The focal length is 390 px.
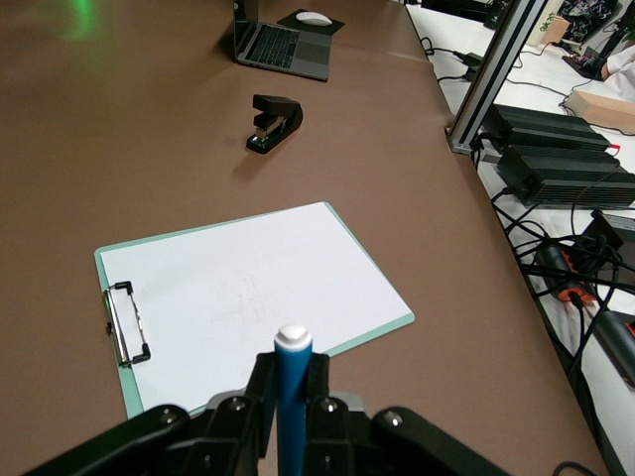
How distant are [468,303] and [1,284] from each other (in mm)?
521

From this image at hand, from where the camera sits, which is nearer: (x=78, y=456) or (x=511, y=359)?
(x=78, y=456)

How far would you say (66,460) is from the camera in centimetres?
9.5

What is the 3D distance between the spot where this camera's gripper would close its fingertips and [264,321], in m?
0.249

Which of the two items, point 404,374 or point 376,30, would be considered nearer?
point 404,374

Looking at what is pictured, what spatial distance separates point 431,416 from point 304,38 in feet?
3.314

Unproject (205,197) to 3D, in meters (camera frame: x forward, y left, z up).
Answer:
(0.530, 0.158, 0.058)

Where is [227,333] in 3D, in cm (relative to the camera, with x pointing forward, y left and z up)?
(38.9, 9.4, -9.5)

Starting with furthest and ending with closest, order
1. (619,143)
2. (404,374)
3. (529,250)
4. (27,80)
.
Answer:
(619,143)
(27,80)
(529,250)
(404,374)

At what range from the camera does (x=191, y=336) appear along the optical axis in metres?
0.379

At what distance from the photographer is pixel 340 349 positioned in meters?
0.402

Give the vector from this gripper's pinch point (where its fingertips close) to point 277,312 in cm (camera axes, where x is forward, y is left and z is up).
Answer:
(25.4, 3.6, -2.0)

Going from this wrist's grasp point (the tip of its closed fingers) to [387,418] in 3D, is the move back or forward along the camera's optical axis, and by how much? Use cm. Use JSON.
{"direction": "back", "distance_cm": 5.4}

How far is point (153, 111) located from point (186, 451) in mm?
672

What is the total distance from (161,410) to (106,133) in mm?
597

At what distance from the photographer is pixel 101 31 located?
858 mm

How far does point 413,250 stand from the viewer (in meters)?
0.536

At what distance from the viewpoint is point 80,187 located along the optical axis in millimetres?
497

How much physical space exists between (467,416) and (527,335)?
0.495 ft

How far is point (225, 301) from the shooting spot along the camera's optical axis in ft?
1.364

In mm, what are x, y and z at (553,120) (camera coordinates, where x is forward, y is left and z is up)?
(854, -523, 268)

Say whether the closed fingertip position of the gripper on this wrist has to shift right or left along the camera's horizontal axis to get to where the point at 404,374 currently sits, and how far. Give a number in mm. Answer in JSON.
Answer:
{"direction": "right", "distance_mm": 98}

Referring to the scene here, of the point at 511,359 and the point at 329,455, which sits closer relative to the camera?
the point at 329,455

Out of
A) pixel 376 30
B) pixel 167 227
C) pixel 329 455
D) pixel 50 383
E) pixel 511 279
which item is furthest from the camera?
pixel 376 30

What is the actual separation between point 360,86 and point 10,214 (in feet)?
2.412

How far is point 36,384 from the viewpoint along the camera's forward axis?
324 millimetres

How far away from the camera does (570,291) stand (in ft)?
1.709
